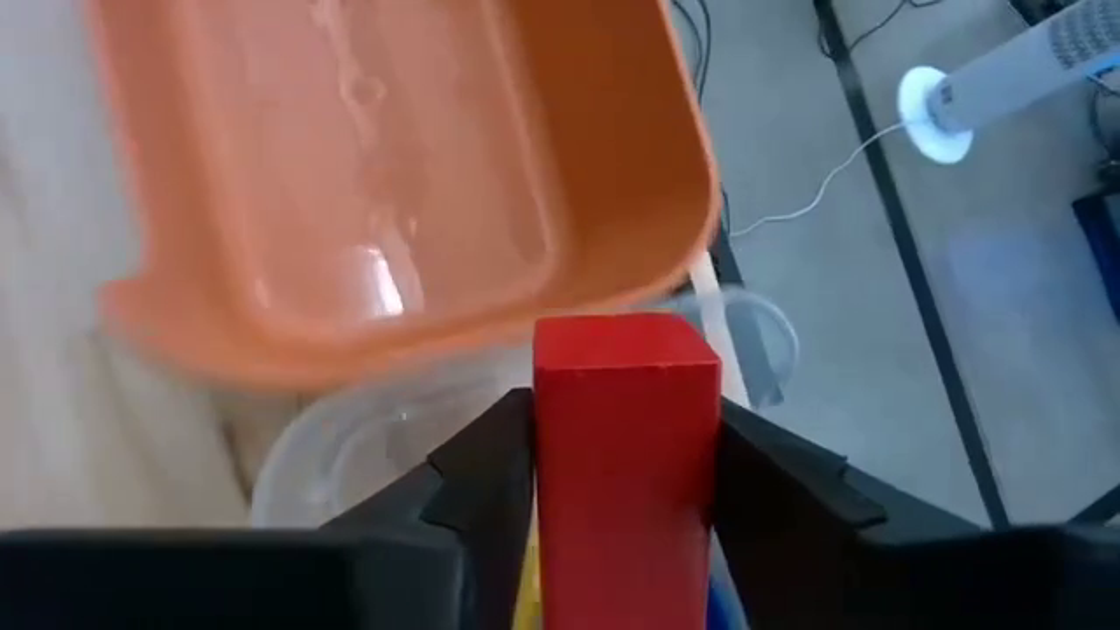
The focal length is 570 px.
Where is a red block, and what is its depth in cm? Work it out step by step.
Location: (623, 366)
Edge pixels: (538, 471), (713, 471)
Size in the image = 713 − 538 = 175 px
Physical size ≈ 2.8 cm
Depth = focal length × physical size ÷ size in the image = 570 × 2.8 ÷ 175 = 9.1 cm
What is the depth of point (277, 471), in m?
0.174
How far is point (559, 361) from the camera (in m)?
0.090
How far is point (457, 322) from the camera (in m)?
0.197
